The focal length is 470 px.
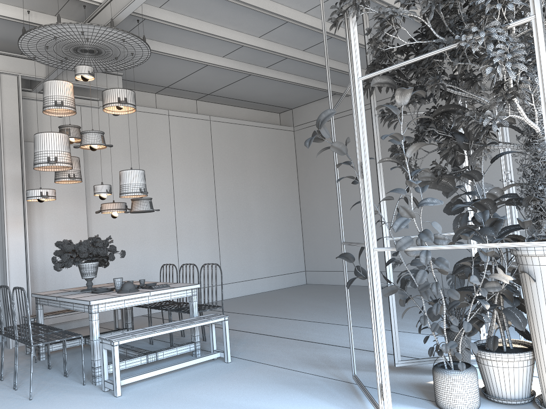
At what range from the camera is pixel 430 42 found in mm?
3020

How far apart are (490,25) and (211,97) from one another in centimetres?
831

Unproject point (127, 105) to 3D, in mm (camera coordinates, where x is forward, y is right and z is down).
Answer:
(5433, -1669, -1143)

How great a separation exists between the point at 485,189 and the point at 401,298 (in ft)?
4.23

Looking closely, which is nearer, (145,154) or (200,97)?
(145,154)

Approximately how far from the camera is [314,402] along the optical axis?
139 inches

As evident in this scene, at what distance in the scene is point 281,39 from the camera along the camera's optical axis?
7.44 metres

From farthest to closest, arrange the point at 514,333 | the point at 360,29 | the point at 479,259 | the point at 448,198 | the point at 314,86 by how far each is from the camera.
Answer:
the point at 314,86
the point at 448,198
the point at 360,29
the point at 514,333
the point at 479,259

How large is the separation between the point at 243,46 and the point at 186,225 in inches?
148

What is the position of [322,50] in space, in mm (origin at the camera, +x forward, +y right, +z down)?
(8065, 841, -2624)

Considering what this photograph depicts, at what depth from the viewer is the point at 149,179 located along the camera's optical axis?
8876 mm

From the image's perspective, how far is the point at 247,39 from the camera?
7.14 m

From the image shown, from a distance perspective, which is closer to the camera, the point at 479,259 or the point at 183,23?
the point at 479,259

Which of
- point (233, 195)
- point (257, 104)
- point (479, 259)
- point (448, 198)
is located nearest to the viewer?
point (479, 259)

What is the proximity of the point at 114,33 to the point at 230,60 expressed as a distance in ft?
9.91

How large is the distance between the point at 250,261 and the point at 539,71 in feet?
27.7

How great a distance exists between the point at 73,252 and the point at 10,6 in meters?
3.14

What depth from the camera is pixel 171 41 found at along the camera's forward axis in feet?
23.6

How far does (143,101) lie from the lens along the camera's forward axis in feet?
31.0

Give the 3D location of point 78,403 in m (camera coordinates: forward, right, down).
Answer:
(3.94, -1.62, 1.66)

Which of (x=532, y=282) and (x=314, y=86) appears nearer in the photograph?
(x=532, y=282)

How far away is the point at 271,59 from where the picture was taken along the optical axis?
8274 millimetres

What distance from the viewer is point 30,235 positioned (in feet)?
23.7
